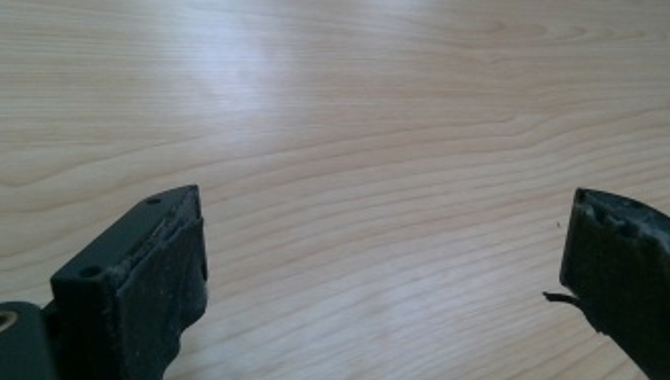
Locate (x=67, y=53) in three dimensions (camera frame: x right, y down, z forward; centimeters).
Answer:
(-10.4, -5.3, 17.2)

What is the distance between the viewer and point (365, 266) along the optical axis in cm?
14.5

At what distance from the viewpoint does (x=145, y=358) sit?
0.230 ft

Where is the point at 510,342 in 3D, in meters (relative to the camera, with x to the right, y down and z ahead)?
(0.057, 0.050, 0.140)

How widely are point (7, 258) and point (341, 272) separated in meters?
0.093

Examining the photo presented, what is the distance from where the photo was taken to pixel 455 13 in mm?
301

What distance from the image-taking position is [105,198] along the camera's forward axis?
0.135m

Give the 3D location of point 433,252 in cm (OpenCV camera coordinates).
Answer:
(3.6, 2.3, 15.7)

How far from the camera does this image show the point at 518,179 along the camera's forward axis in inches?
7.81

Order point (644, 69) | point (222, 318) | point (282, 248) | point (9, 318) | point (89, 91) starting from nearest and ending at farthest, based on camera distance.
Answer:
point (9, 318) → point (222, 318) → point (282, 248) → point (89, 91) → point (644, 69)

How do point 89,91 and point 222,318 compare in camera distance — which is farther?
point 89,91

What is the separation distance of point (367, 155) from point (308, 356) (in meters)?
0.088

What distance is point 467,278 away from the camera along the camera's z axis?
153 millimetres

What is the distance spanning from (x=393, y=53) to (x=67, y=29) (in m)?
0.154

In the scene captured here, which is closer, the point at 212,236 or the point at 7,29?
the point at 212,236

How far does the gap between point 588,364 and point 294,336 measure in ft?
0.328

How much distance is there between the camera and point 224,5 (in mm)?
226

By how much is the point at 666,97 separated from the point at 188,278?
0.356 meters

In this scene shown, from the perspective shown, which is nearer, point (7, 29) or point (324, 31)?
point (7, 29)

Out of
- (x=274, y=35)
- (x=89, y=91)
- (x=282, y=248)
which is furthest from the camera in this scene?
(x=274, y=35)

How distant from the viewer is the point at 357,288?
13.8cm

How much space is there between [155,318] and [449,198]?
0.131 meters

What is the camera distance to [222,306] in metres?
0.123
